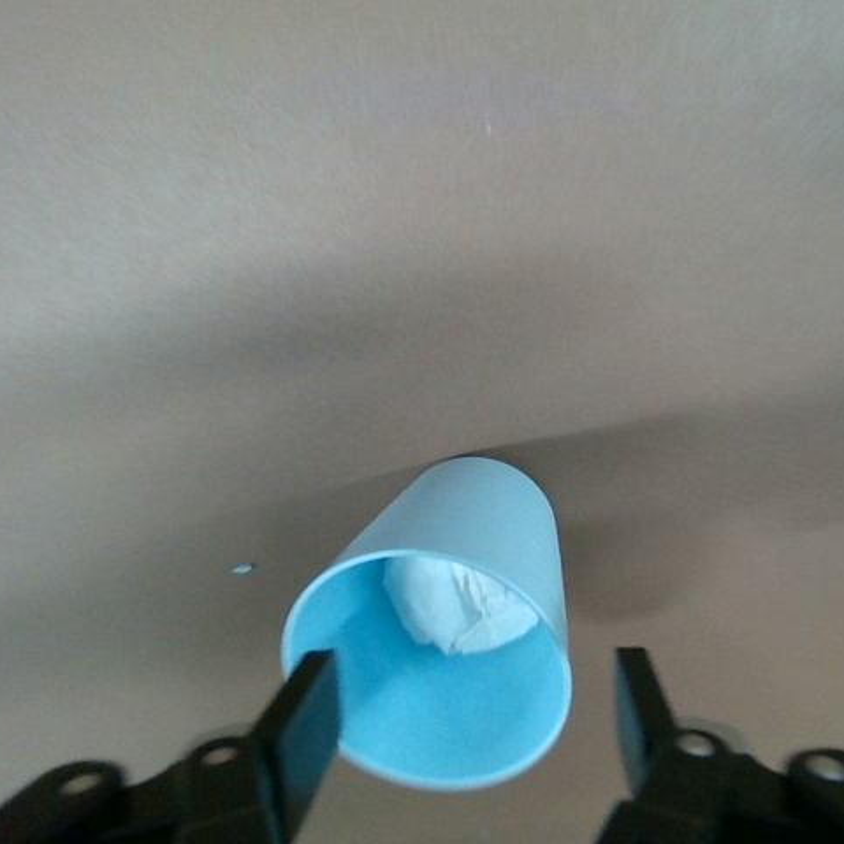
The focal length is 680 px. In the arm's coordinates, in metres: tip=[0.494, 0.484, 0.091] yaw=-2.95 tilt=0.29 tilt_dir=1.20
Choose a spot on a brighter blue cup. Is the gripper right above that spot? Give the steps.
Brighter blue cup: at (438, 721)
Spot straight below the gripper: (526, 511)
Gap right in the image: about -0.013 m
Gap up in the image: about -0.025 m
Image right, in the arm's axes = (cos(yaw), sin(yaw)) = (cos(-2.95), sin(-2.95)) = (-0.982, -0.190)
Image up, in the arm's axes = (-sin(yaw), cos(yaw)) = (0.190, -0.982)
Move = gap right * image right + gap up * image up = -0.013 * (-0.982, -0.190) + (-0.025) * (0.190, -0.982) = (0.008, 0.027) m
Goal = tip + move = (0.494, 0.484) + (0.008, 0.027) = (0.502, 0.511) m
Length of the move = sqrt(0.008^2 + 0.027^2) = 0.028 m
Lined up (within 0.02 m)? 0.028 >= 0.02, so no
